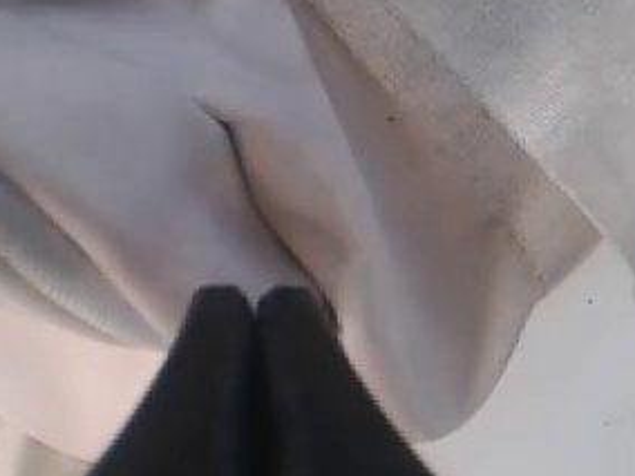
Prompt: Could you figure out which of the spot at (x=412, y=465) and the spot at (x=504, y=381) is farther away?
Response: the spot at (x=504, y=381)

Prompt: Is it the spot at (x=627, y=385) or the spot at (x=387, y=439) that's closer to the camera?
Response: the spot at (x=387, y=439)

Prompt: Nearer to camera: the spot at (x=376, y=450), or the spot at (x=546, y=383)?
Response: the spot at (x=376, y=450)

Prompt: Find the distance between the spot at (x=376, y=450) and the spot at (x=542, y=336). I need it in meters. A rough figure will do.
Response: around 0.20 m

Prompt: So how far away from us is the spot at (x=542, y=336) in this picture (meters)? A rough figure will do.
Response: around 0.28 m

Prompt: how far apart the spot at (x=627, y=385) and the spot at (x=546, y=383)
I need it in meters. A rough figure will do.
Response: around 0.02 m

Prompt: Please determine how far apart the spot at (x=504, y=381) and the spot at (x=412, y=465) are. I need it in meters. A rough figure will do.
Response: around 0.20 m

